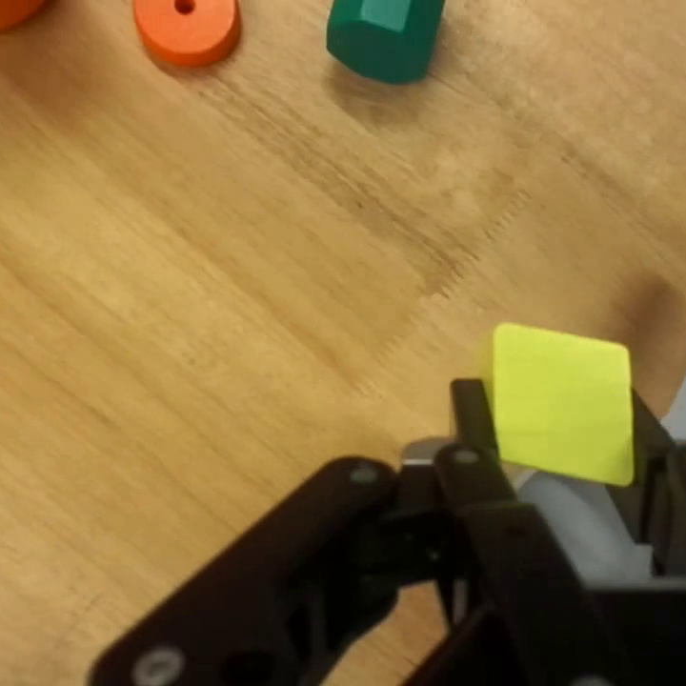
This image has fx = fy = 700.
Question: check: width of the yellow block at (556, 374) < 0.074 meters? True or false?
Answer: True.

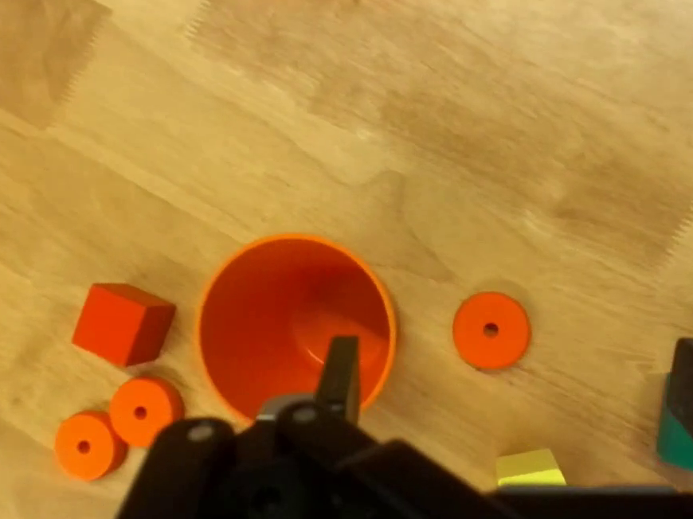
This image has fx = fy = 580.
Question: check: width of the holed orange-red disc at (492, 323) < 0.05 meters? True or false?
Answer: True.

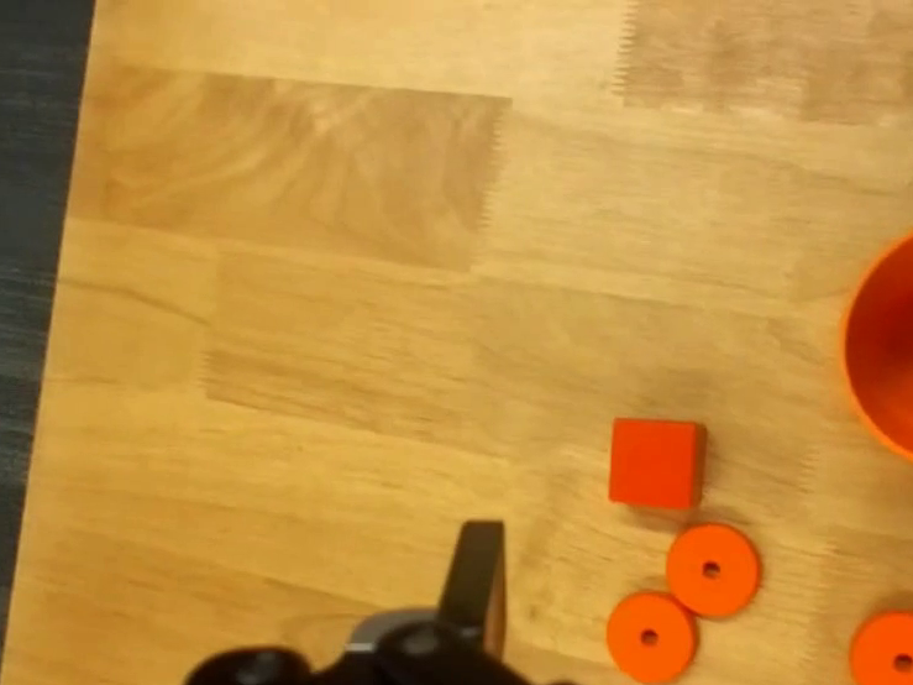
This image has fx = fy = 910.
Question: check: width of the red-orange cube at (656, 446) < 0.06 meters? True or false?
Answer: True.

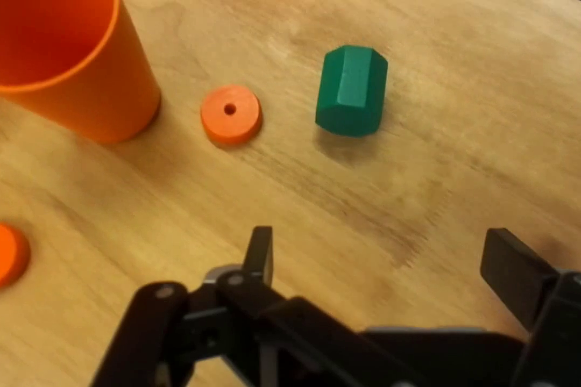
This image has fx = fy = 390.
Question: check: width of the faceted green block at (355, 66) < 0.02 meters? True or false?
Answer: False.

